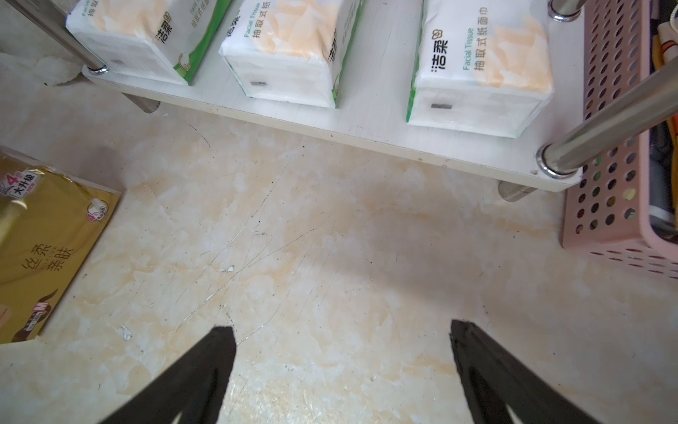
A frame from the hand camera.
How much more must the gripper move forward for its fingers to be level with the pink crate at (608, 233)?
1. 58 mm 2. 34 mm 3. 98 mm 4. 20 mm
3.

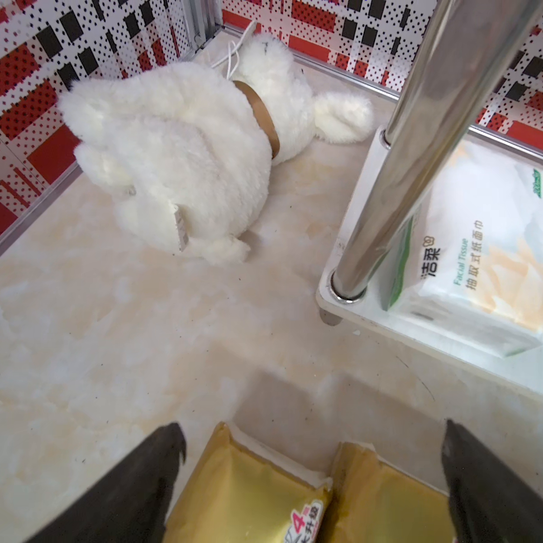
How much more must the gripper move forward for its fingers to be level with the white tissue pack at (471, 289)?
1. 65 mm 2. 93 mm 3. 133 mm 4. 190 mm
2.

